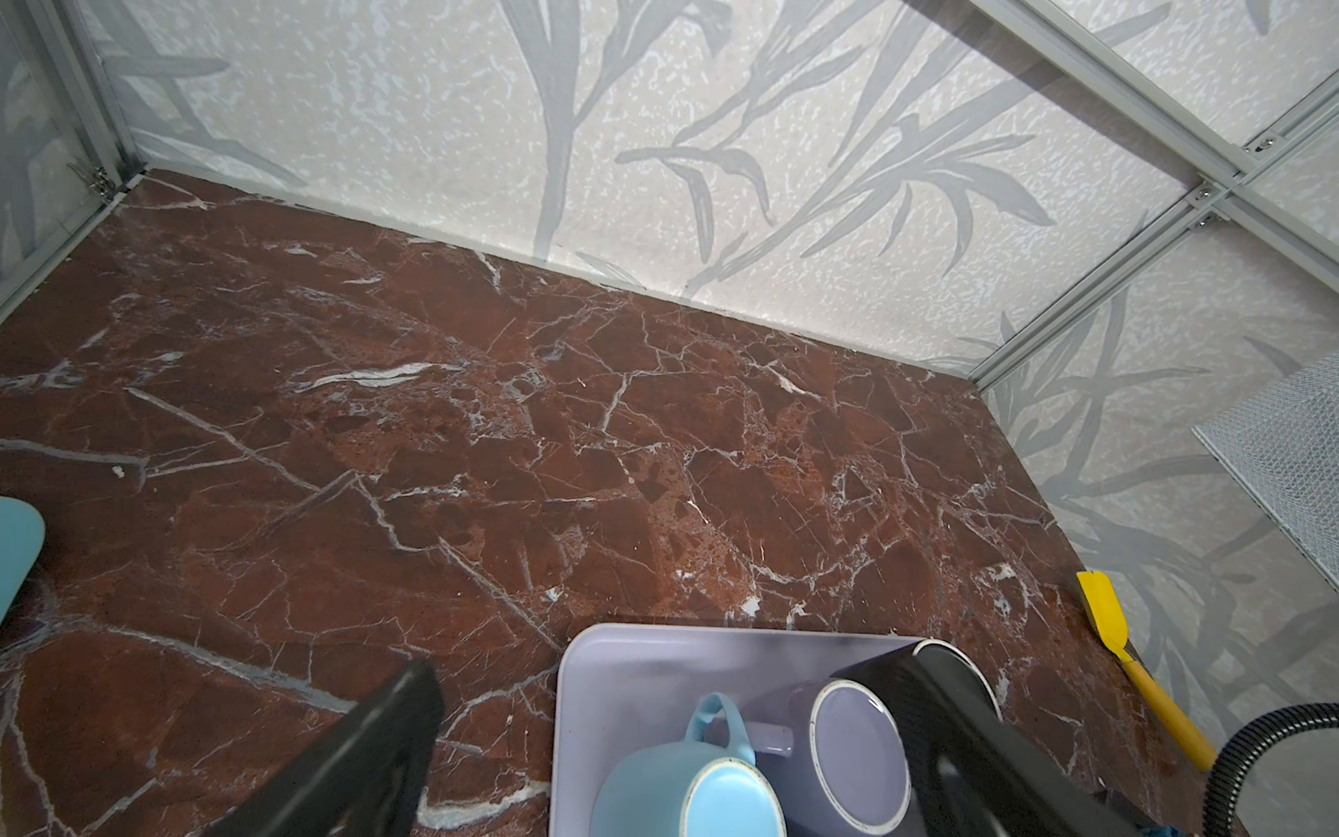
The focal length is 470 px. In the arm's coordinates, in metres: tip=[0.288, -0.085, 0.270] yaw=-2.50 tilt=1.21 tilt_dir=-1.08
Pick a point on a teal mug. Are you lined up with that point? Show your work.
Teal mug: pixel (685, 789)
Where the gripper would land, going straight down: (494, 801)
Gap right in the image ≈ 0.075 m
Gap up in the image ≈ -0.002 m
Image right, in the arm's axes = (cos(yaw), sin(yaw)) = (cos(-2.50), sin(-2.50)) = (-0.801, -0.598)
Image up, in the arm's axes = (-sin(yaw), cos(yaw)) = (0.598, -0.801)
Move = gap right × image right + gap up × image up = 0.075 × (-0.801, -0.598) + (-0.002) × (0.598, -0.801) = (-0.061, -0.043) m
Target = tip + move = (0.288, -0.085) + (-0.061, -0.043) = (0.227, -0.128) m
Length of the move = √((-0.061)² + (-0.043)²) = 0.075 m
Lined up (within 0.02 m)? 0.075 ≥ 0.02, so no
